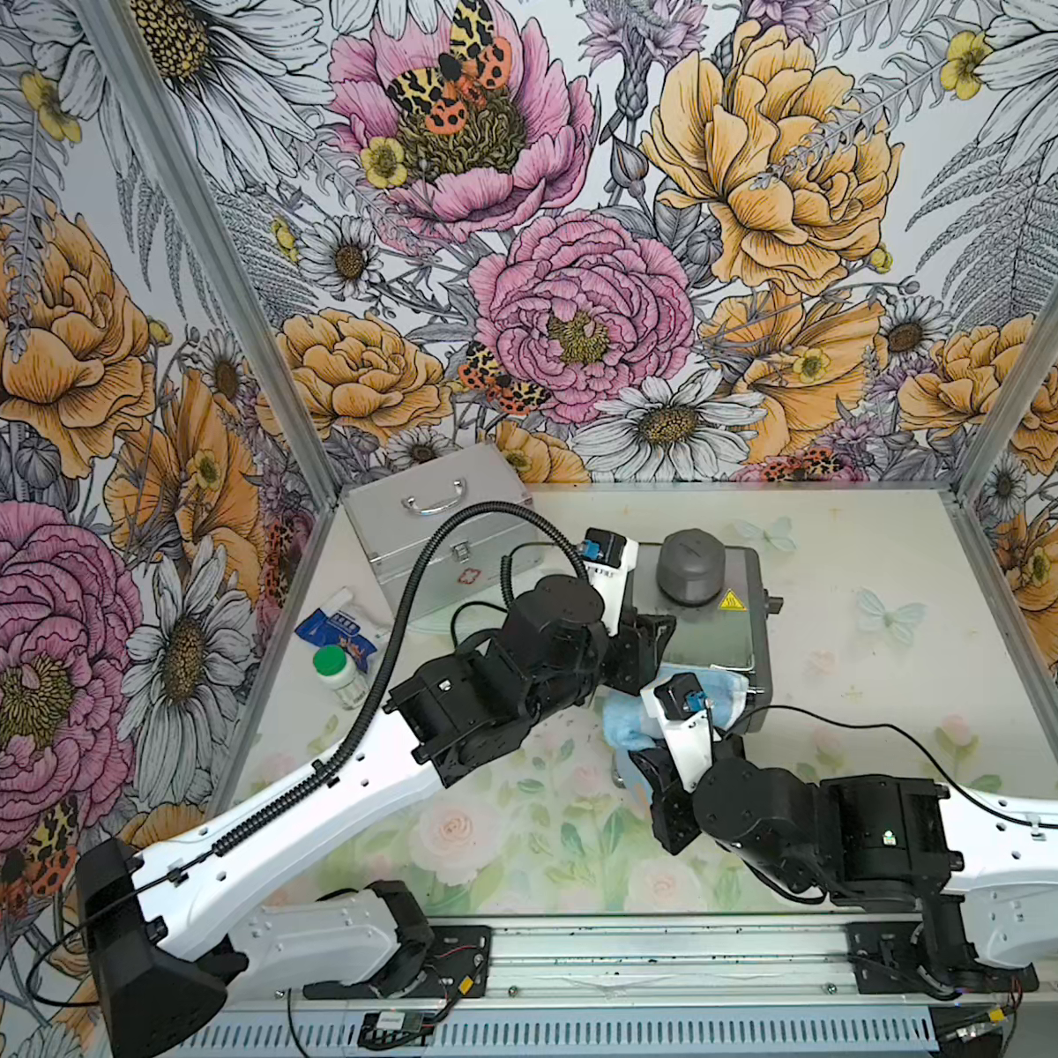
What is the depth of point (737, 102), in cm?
80.5
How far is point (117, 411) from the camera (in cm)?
75.1
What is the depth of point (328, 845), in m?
0.451
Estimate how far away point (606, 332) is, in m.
1.030
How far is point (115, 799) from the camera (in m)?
0.745
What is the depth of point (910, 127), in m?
0.820
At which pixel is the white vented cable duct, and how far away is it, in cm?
(326, 1034), 71.4 cm
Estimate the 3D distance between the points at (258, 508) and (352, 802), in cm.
75.8
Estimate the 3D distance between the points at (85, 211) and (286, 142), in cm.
24.6
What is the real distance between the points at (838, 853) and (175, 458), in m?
0.879
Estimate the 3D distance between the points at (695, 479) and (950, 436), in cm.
46.0
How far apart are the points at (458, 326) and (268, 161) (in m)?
0.304
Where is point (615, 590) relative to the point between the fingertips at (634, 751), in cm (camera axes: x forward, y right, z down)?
-5.3, -1.8, -16.1
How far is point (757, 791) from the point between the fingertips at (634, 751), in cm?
22.1
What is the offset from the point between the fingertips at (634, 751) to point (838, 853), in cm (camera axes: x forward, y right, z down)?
-17.6, 14.3, 1.9
